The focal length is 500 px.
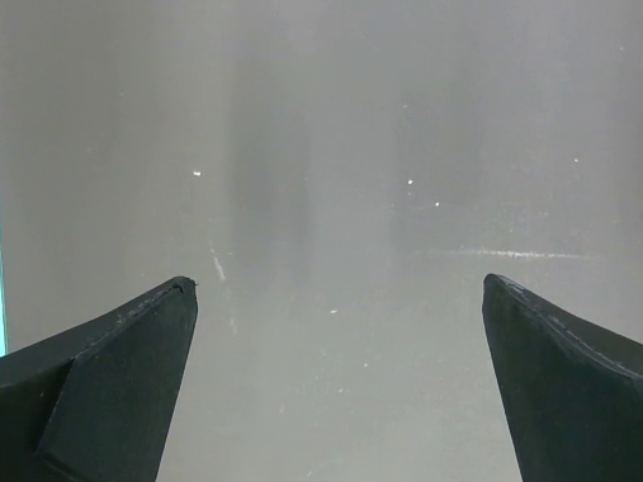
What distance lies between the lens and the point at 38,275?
318mm

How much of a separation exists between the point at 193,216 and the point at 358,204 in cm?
10.2

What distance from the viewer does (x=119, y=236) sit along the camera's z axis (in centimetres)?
31.2

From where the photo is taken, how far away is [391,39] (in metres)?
0.286

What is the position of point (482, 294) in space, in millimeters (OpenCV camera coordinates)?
(99, 33, 304)

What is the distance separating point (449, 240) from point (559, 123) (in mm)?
95

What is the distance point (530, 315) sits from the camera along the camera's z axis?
11.1cm

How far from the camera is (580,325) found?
10.2 centimetres

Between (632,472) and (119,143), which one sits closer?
(632,472)

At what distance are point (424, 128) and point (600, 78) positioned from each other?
0.108m

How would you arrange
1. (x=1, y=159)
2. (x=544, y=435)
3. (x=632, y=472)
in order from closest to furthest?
1. (x=632, y=472)
2. (x=544, y=435)
3. (x=1, y=159)

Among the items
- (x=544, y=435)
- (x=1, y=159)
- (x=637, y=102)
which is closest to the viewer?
(x=544, y=435)

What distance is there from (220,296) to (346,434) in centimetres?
12.0

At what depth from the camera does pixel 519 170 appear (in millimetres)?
292

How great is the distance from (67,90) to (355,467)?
0.977 ft

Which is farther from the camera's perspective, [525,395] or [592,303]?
[592,303]

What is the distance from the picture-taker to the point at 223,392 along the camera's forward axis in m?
0.321

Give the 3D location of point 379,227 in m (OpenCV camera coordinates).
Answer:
(0.036, -0.008, 0.302)

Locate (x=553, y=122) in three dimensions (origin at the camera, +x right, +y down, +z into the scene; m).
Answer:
(0.138, -0.070, 0.287)

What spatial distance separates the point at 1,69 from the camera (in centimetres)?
30.2

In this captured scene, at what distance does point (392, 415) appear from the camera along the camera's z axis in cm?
31.7

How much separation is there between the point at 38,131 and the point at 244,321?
0.173 metres

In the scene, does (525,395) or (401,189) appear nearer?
(525,395)
